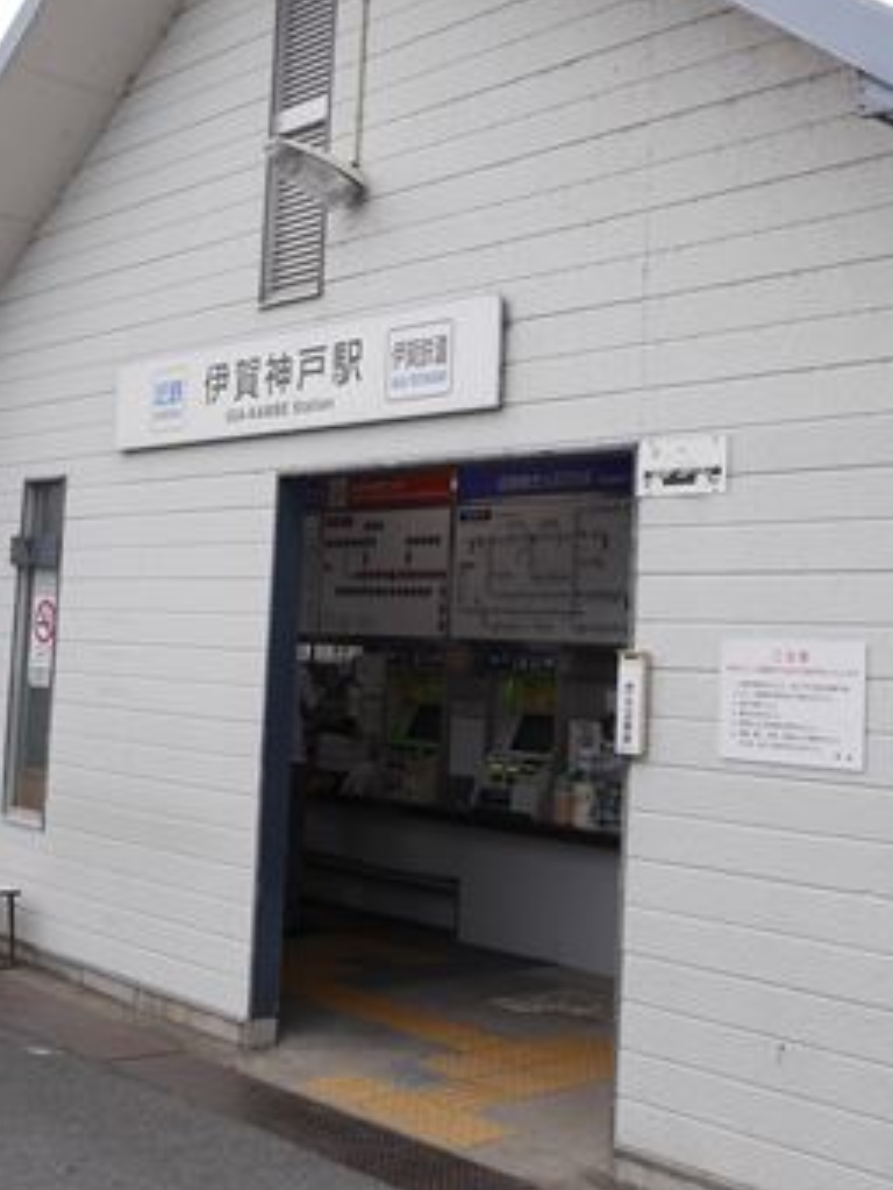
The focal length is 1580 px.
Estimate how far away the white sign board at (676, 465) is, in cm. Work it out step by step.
Edge pixels: (635, 467), (729, 464)
Actual size ≈ 33.2 cm
Size in the image = √((729 − 635)² + (467 − 464)²) = 94 px
Distance = focal length × actual size / size in the image = 1580 × 33.2 / 94 = 558.0 cm
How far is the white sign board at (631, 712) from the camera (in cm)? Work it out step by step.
Edge pixels: (633, 650), (629, 759)
Actual size ≈ 38.6 cm
Size in the image = √((633 − 629)² + (759 − 650)²) = 109 px
Distance = focal length × actual size / size in the image = 1580 × 38.6 / 109 = 559.5 cm
